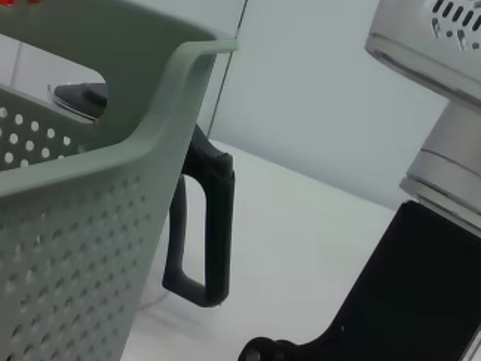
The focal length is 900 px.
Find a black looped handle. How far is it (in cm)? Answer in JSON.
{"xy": [208, 164], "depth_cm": 51.1}
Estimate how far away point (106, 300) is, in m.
0.346
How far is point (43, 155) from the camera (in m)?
0.438
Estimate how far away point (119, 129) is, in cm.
41.7
